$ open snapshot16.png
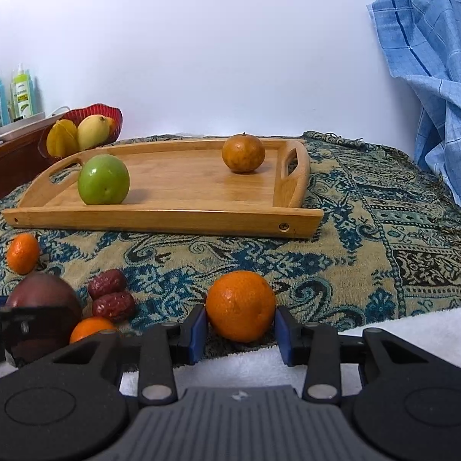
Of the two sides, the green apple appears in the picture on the left.
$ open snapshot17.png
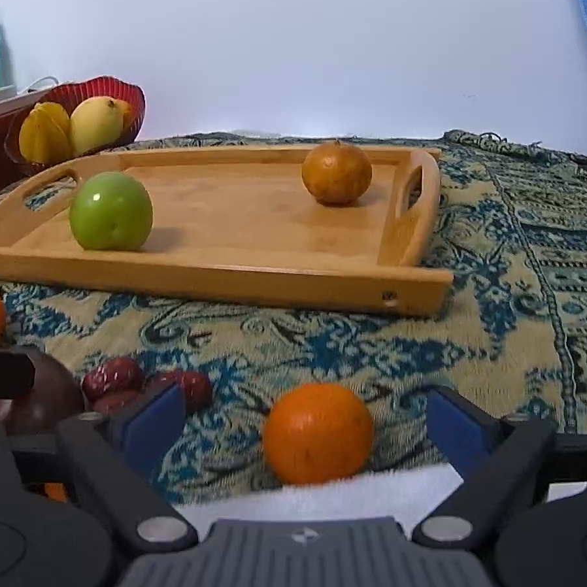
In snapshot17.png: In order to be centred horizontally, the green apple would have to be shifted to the right.
